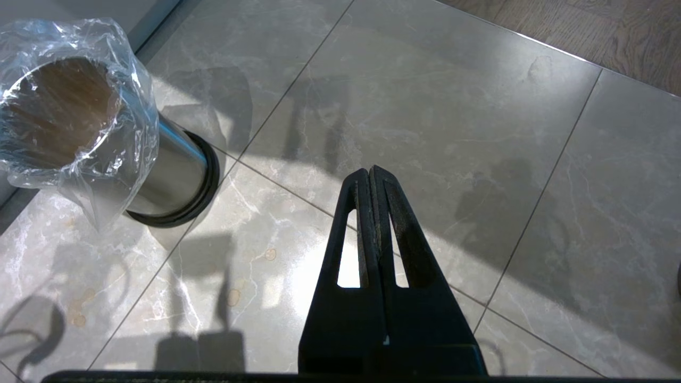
Give the pixel coordinates of any grey floor tiles.
=> (425, 107)
